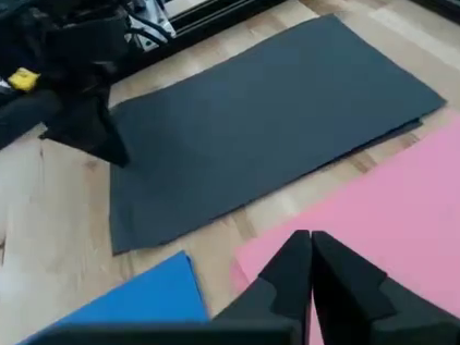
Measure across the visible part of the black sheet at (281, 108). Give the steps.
Actual size: about 32.5 cm
Edge pixels: (111, 188), (386, 59)
Size in the image = sqrt((386 - 111)^2 + (188 - 59)^2) = 304 px
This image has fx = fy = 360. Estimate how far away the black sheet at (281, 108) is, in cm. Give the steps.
Distance = focal length * actual size / size in the image = 360 * 32.5 / 304 = 38.5 cm
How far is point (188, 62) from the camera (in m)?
0.491
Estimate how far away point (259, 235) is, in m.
0.291
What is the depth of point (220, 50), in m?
0.488
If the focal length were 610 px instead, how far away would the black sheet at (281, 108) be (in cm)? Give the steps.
Distance = focal length * actual size / size in the image = 610 * 32.5 / 304 = 65.2 cm
